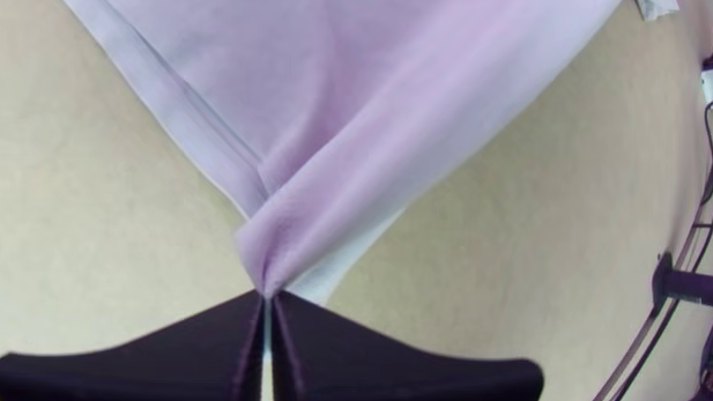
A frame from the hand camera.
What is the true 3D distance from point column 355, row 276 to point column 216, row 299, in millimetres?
66 mm.
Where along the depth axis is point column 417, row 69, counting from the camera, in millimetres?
195 mm.
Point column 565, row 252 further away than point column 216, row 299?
Yes.
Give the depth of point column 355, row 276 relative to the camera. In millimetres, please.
189 mm.
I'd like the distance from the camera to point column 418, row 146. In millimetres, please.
189 mm.
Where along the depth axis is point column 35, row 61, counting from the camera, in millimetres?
131 mm.
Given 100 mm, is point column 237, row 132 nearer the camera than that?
No.
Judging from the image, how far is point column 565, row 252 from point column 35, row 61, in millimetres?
327 mm.
